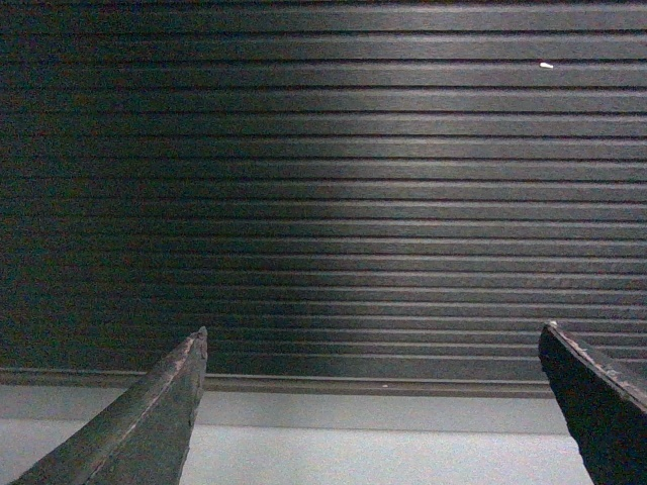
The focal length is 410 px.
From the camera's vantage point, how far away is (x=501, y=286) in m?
0.479

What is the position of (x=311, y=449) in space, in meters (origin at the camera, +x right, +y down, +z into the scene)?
(-0.032, 0.322, 0.656)

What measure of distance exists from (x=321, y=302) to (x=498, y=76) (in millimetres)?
306

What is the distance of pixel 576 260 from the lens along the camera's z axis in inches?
17.99

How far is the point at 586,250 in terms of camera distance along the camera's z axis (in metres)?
0.449

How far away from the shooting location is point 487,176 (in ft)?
1.339

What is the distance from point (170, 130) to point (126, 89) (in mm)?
51

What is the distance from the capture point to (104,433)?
0.224 feet

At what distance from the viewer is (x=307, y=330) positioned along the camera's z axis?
522mm

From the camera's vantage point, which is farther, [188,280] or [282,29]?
[188,280]

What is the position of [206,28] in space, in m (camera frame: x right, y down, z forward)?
(-0.109, -0.194, 0.353)

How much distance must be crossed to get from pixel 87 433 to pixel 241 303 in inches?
17.31

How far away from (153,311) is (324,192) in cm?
27.4

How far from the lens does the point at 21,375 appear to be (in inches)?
22.60

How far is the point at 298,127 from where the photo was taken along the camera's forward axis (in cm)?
38.8

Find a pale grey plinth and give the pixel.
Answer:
(334, 412)

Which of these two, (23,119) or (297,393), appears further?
(297,393)

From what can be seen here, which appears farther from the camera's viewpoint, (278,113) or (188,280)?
(188,280)
